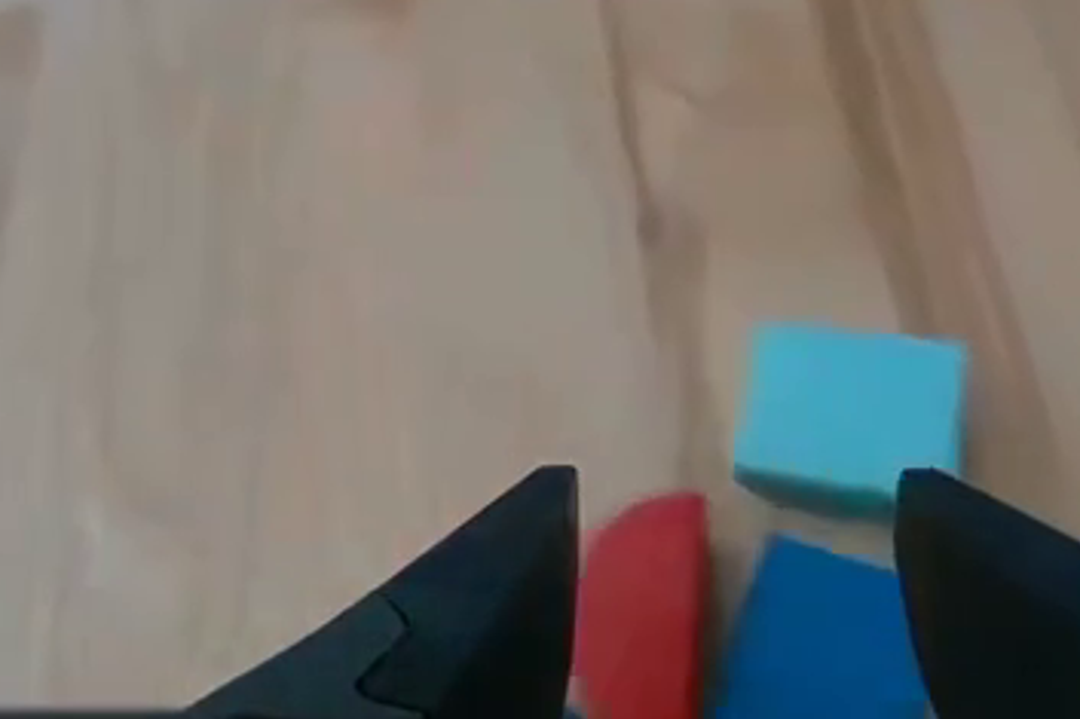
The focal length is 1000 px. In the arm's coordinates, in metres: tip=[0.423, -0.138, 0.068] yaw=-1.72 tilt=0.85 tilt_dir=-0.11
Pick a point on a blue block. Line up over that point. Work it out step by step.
Blue block: pixel (824, 702)
Going straight down, the gripper lands at: (729, 630)
Offset right in the picture ~ 0.014 m
Offset up in the picture ~ -0.010 m
Picture right, in the arm's axes = (cos(yaw), sin(yaw)) = (cos(-1.72), sin(-1.72)) = (-0.149, -0.989)
Picture up, in the arm's axes = (-sin(yaw), cos(yaw)) = (0.989, -0.149)
Move = offset right * picture right + offset up * picture up = 0.014 * (-0.149, -0.989) + (-0.010) * (0.989, -0.149) = (-0.012, -0.012) m
Goal = tip + move = (0.423, -0.138) + (-0.012, -0.012) = (0.411, -0.150) m
Length of the move = sqrt((-0.012)**2 + (-0.012)**2) = 0.017 m
Already lined up (within 0.02 m)? 0.017 < 0.02, so yes
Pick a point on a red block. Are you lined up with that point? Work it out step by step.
Red block: pixel (647, 570)
Going straight down, the gripper lands at: (729, 630)
Offset right in the picture ~ -0.012 m
Offset up in the picture ~ 0.007 m
Picture right, in the arm's axes = (cos(yaw), sin(yaw)) = (cos(-1.72), sin(-1.72)) = (-0.149, -0.989)
Picture up, in the arm's axes = (-sin(yaw), cos(yaw)) = (0.989, -0.149)
Move = offset right * picture right + offset up * picture up = -0.012 * (-0.149, -0.989) + 0.007 * (0.989, -0.149) = (0.009, 0.011) m
Goal = tip + move = (0.423, -0.138) + (0.009, 0.011) = (0.432, -0.127) m
Length of the move = sqrt(0.009**2 + 0.011**2) = 0.014 m
Lined up (within 0.02 m)? 0.014 < 0.02, so yes
